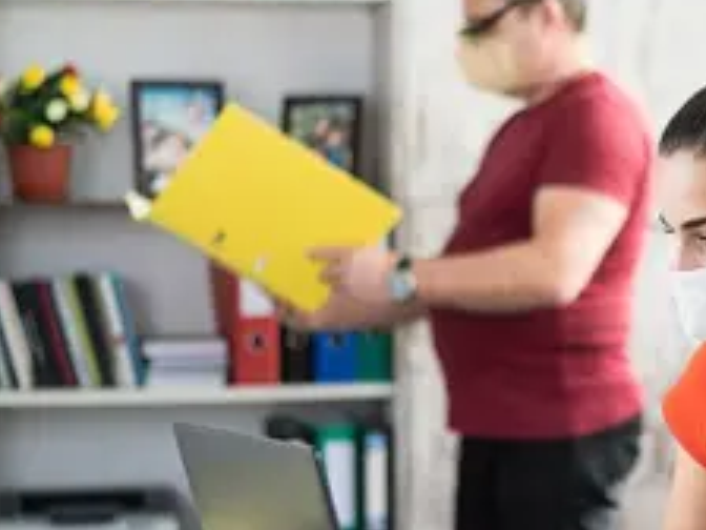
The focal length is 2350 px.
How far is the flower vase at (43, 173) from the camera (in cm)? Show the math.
Edge pixels: (9, 172), (70, 172)
True size ≈ 12.1 cm
Apparent size = 70 − 9 = 61 px
Distance = focal length × true size ÷ apparent size = 2350 × 12.1 ÷ 61 = 466.1 cm
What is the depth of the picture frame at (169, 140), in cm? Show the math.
Edge pixels: (151, 79), (151, 197)
True size ≈ 23.9 cm
Apparent size = 197 − 79 = 118 px
Distance = focal length × true size ÷ apparent size = 2350 × 23.9 ÷ 118 = 476.0 cm
